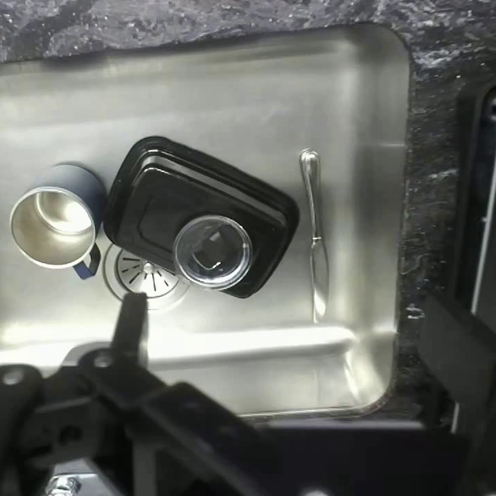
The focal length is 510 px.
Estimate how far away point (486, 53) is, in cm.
40.8
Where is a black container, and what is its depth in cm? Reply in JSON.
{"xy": [195, 200], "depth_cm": 55.5}
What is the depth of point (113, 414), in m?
0.106
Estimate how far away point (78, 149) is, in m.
0.582
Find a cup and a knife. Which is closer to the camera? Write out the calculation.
Cup: at (86, 185), depth ~ 54.5 cm
Knife: at (315, 235), depth ~ 61.9 cm
Depths: 54.5 < 61.9
Closer to the camera: cup
